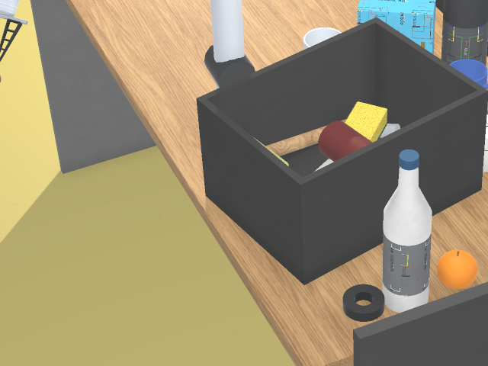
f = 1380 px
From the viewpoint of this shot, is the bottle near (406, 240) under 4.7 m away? yes
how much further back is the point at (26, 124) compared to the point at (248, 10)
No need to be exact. Relative to the point at (248, 10), the point at (26, 124) is further back by 1.0 m.
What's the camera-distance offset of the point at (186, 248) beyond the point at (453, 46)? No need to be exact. With the point at (453, 46) set to zero depth, the point at (186, 248) sits at 0.9 m.
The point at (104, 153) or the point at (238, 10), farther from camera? Seen from the camera, of the point at (104, 153) and the point at (238, 10) the further one is the point at (104, 153).
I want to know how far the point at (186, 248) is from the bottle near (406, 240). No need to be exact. Taking depth into account, the point at (186, 248) and the bottle near (406, 240) are 1.5 m apart.
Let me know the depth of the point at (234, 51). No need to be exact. The point at (234, 51) sits 2.5 m from the camera.
